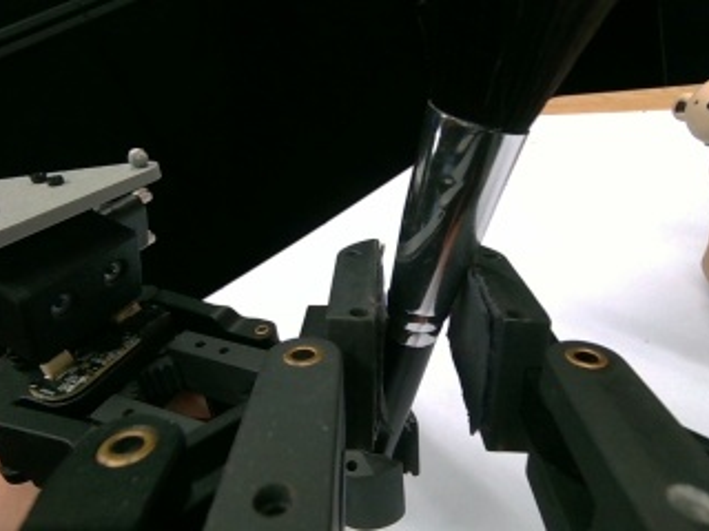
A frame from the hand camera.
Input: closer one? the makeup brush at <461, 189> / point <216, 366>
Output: the makeup brush at <461, 189>
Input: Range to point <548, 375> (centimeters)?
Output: about 6.9 cm
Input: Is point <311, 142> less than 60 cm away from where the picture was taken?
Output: no
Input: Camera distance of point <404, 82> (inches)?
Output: about 49.1 in
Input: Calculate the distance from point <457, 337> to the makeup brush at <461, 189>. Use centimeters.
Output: about 3.2 cm
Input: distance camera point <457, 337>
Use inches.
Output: about 3.7 in
